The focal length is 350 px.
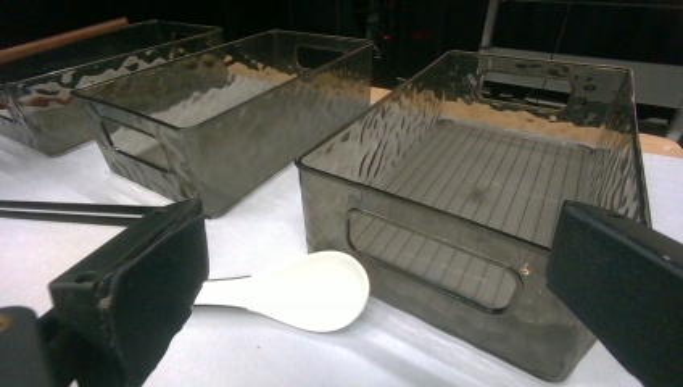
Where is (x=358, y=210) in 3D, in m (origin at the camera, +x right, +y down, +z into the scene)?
(0.009, 0.008, 0.172)

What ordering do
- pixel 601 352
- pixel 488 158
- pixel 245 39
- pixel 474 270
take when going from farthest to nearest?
pixel 245 39 → pixel 488 158 → pixel 474 270 → pixel 601 352

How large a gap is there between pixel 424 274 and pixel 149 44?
56.1cm

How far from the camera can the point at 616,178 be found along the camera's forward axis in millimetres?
202

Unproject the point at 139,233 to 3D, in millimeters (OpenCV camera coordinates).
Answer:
(-41, 8, 70)

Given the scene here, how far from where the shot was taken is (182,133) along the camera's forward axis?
22.2 cm

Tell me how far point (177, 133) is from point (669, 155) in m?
0.451

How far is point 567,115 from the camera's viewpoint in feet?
1.088

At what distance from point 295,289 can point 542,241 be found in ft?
0.555

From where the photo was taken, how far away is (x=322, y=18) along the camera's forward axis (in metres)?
1.922

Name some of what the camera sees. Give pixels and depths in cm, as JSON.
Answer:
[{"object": "white spoon", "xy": [298, 291], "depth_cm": 19.3}]

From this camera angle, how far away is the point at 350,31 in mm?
1949

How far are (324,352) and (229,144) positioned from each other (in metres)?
0.157

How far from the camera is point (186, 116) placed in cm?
38.6

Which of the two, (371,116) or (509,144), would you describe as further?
(509,144)

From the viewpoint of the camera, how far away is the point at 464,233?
144 millimetres

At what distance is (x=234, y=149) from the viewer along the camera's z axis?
0.260m

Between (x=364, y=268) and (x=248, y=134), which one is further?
(x=248, y=134)
